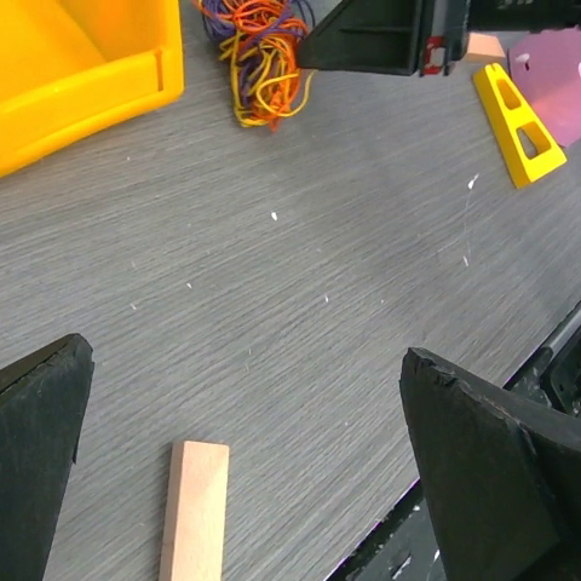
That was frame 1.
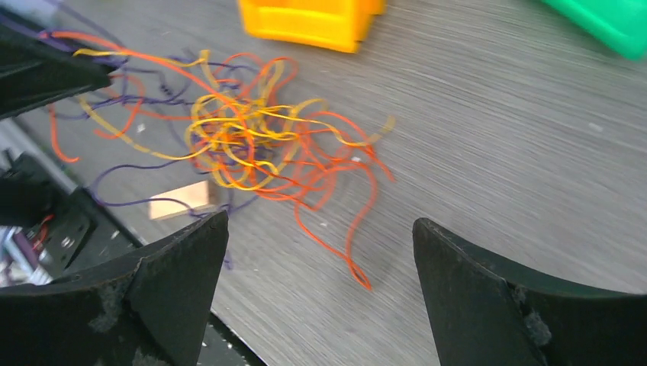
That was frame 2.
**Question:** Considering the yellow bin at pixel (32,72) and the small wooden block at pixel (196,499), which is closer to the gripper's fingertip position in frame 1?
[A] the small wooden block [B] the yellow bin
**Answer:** [A] the small wooden block

